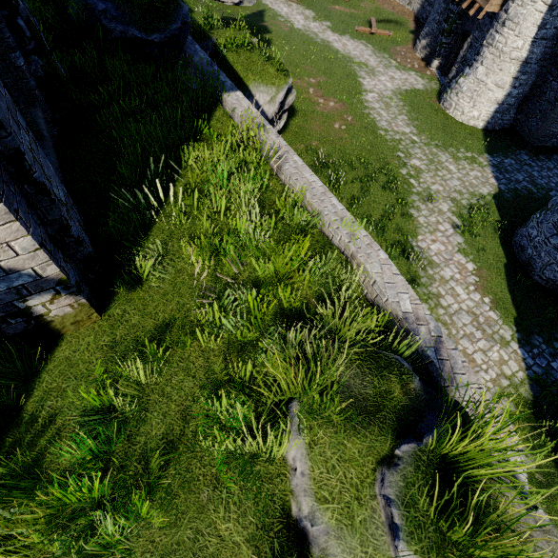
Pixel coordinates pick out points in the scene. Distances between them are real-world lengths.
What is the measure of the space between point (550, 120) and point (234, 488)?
22.6 metres

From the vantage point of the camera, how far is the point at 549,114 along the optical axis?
1653 centimetres

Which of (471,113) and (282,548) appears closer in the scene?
(282,548)

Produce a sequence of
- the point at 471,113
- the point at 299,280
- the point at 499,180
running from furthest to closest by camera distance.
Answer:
the point at 471,113 → the point at 499,180 → the point at 299,280

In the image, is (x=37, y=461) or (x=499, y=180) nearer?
(x=37, y=461)

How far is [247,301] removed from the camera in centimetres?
456

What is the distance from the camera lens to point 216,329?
4.20 meters

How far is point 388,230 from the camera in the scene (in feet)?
41.5

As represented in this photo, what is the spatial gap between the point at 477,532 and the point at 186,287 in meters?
4.24

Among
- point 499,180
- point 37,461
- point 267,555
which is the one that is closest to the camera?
point 267,555

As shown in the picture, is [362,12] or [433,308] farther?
[362,12]

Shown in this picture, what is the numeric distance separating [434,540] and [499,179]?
17973 millimetres

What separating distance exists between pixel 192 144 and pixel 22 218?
4.25 m

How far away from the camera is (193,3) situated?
2312 centimetres

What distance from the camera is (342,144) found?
1614 cm

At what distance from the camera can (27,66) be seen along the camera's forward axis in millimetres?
5266

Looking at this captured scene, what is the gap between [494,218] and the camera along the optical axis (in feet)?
45.9

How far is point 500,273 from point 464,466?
11764 millimetres

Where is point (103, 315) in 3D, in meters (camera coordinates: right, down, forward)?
(-2.41, 0.51, 4.11)

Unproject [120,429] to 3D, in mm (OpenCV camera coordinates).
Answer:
(-1832, 1744, 3427)

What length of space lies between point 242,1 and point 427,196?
25.0 metres

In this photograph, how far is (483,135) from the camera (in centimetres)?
1805

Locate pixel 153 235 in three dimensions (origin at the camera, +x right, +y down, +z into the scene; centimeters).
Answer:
(-210, -71, 507)
